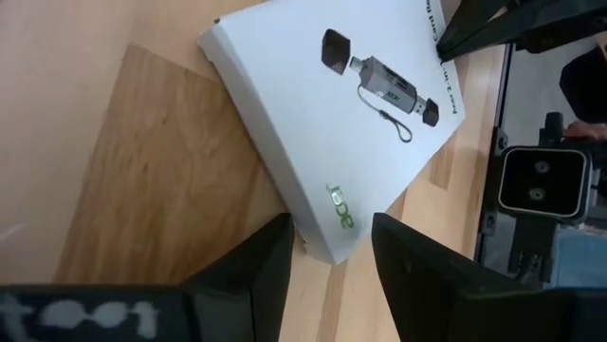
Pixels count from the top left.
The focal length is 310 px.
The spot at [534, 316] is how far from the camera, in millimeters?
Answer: 41mm
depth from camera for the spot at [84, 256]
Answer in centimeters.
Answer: 7.5cm
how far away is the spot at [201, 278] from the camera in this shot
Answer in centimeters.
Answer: 6.2cm
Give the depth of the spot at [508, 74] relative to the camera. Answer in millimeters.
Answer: 245mm
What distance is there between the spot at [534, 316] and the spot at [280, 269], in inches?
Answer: 2.3in
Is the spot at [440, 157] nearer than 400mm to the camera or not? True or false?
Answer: true
